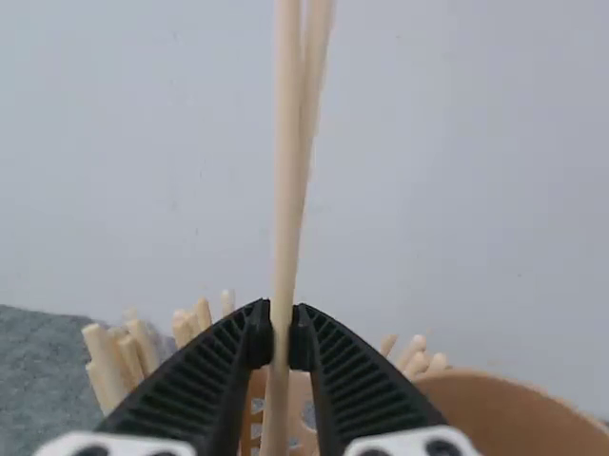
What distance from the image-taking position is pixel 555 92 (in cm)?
29.8

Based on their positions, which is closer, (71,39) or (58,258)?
(71,39)

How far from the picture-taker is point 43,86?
36.0cm

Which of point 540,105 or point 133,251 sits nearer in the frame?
point 540,105

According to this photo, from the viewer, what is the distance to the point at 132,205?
391mm

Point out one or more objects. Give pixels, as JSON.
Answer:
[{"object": "gripped chopsticks", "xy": [284, 189]}]

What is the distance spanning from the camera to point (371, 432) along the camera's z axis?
80 mm

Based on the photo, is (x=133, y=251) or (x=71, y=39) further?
(x=133, y=251)

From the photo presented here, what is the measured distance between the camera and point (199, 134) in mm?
353

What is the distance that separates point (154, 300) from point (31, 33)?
254mm

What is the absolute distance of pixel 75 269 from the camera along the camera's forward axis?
43.1 centimetres

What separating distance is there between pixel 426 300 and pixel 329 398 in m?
0.30

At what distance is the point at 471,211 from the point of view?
1.114 feet

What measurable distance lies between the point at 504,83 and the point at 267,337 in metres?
0.27

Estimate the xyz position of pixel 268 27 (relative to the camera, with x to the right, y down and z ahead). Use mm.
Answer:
(-32, -147, 312)

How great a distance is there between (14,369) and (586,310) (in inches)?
18.76

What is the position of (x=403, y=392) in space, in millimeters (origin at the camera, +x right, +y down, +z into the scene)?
(19, 34, 89)

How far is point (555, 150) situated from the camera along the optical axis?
312mm
